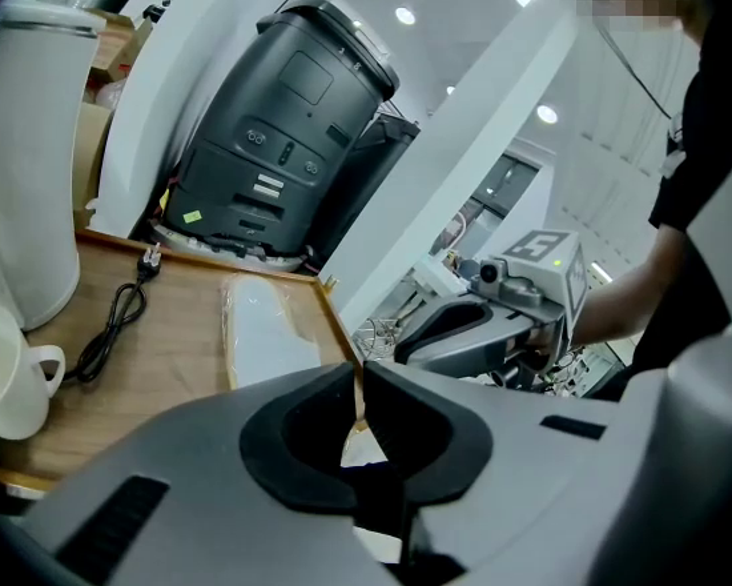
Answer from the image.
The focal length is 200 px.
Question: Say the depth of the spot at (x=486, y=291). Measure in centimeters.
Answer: 18.2

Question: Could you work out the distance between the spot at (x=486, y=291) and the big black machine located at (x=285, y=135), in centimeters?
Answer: 71.9

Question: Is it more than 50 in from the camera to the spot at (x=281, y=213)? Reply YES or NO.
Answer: NO

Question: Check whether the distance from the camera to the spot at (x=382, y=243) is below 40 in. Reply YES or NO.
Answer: YES

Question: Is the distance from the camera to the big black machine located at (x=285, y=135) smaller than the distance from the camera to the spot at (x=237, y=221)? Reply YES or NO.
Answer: YES

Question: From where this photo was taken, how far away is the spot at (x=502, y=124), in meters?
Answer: 0.487

